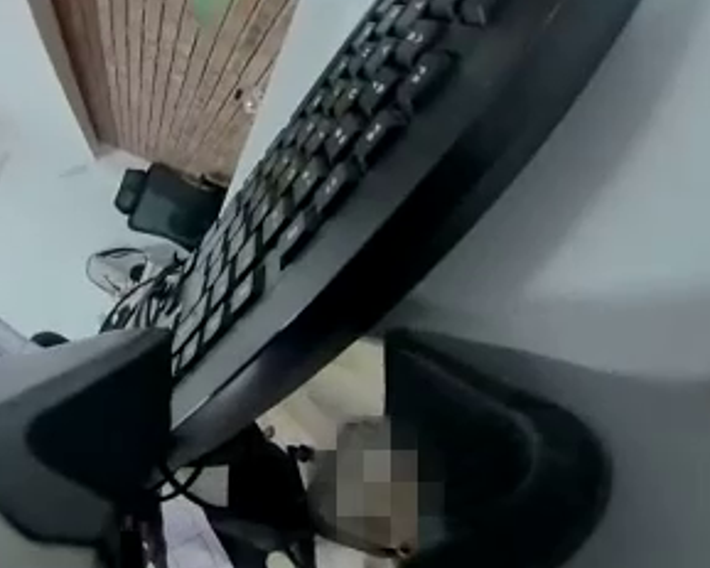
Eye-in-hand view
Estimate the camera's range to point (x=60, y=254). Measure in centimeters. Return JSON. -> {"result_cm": 220.3}
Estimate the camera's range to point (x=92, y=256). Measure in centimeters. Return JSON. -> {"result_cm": 226.3}
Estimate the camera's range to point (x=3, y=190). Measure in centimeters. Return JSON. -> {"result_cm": 189.7}
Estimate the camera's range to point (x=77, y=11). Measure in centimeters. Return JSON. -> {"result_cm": 62.2}
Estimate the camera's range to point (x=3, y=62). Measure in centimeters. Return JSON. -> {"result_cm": 73.7}
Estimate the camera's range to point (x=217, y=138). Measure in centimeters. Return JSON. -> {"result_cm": 136.3}
